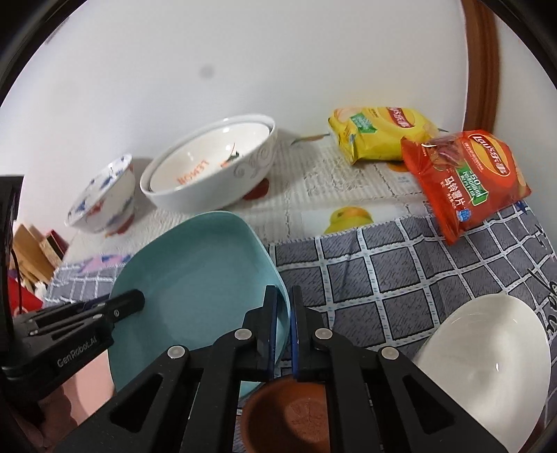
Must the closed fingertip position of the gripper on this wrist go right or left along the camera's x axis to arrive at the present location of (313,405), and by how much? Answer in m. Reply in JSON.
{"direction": "right", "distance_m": 0.018}

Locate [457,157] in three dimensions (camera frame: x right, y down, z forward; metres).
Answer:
(0.176, -0.081, 0.151)

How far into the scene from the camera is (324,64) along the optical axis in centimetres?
25.6

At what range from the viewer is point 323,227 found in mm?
199

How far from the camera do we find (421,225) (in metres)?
0.173

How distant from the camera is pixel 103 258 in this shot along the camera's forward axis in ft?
0.784

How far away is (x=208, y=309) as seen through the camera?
0.465 feet

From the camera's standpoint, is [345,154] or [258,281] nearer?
[258,281]

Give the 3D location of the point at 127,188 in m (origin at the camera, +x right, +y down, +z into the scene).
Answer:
(-0.256, -0.080, 0.277)

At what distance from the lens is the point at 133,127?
29.4 cm

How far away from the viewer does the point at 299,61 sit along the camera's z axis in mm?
252

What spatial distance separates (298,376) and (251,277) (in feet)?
0.287

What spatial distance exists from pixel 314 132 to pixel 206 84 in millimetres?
205

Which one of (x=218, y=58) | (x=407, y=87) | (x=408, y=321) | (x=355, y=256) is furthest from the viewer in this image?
(x=407, y=87)

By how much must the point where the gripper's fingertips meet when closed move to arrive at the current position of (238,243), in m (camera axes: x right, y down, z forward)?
(-0.034, -0.032, 0.030)

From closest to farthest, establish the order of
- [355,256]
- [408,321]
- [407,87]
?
[408,321]
[355,256]
[407,87]

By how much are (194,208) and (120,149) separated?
0.296 metres

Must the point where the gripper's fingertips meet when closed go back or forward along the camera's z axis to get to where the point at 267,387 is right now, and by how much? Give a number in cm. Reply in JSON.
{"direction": "back", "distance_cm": 2.8}

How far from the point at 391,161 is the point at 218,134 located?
270mm

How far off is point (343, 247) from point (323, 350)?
120mm

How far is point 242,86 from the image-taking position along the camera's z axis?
27.9 centimetres

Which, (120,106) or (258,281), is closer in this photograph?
(258,281)

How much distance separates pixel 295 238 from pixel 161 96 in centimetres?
33.6

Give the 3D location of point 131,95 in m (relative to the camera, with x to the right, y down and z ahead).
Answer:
(-0.273, -0.256, 0.247)

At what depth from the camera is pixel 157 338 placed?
135 millimetres

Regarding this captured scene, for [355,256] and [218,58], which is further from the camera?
[218,58]

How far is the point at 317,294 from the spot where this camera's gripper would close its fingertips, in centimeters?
4.1
